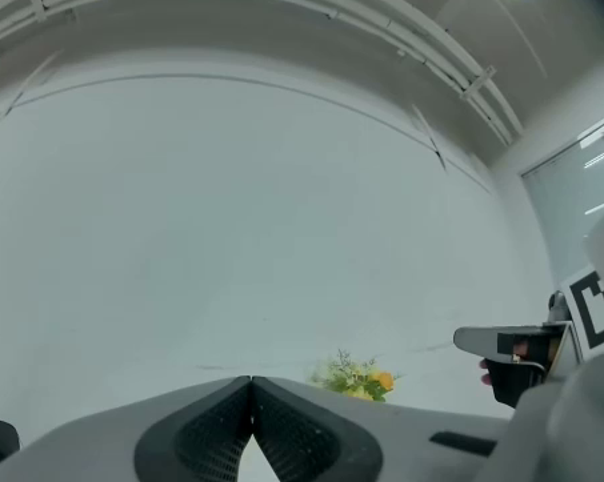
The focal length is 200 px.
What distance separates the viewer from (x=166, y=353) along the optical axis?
32.1cm

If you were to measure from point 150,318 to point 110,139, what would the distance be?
0.621 metres

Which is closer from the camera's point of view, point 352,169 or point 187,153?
point 187,153

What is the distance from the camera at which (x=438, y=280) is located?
29.78 inches

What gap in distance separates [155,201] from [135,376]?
442 millimetres

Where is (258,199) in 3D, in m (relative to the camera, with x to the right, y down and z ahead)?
(-0.120, -0.121, 0.563)

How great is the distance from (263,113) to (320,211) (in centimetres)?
45.9

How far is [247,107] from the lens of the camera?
0.723 metres

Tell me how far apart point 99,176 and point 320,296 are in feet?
2.394

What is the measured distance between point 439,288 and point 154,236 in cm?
98.2

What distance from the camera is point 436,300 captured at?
71.4 cm

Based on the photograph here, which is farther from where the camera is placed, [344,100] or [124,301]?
[344,100]

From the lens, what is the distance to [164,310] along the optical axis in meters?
0.356

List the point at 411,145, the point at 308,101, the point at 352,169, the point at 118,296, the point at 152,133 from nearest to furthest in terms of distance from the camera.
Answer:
1. the point at 118,296
2. the point at 152,133
3. the point at 352,169
4. the point at 308,101
5. the point at 411,145

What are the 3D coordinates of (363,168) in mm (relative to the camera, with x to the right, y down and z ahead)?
(246, -288, 812)

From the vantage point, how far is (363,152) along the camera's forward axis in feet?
2.827

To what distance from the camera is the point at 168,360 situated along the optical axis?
317 millimetres

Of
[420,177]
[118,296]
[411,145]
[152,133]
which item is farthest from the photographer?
[411,145]

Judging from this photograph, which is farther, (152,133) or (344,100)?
(344,100)

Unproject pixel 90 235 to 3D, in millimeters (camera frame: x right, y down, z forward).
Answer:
(-525, -43, 339)

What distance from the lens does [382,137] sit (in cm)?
99.4

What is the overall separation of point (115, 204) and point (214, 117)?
456 millimetres

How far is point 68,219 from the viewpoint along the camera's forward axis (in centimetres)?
32.4
